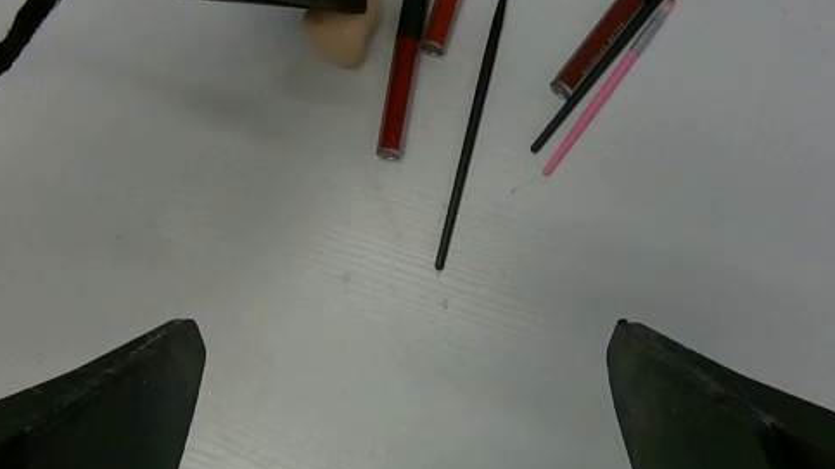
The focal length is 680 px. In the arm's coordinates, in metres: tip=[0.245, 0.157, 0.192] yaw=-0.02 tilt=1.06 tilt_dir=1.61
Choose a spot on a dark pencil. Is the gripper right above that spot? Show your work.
Dark pencil: at (500, 12)
Spot straight below the gripper: (448, 357)
Gap right in the picture ~ 0.031 m
Gap up in the picture ~ 0.182 m
Picture right, in the arm's axes = (cos(yaw), sin(yaw)) = (cos(-0.02), sin(-0.02)) = (1.000, -0.020)
Picture up, in the arm's axes = (-sin(yaw), cos(yaw)) = (0.020, 1.000)
Move = gap right * picture right + gap up * picture up = 0.031 * (1.000, -0.020) + 0.182 * (0.020, 1.000) = (0.035, 0.181) m
New position = tip + move = (0.245, 0.157) + (0.035, 0.181) = (0.280, 0.338) m
Length of the move = sqrt(0.035**2 + 0.181**2) = 0.184 m
Lined up (within 0.02 m)? 0.184 >= 0.02, so no
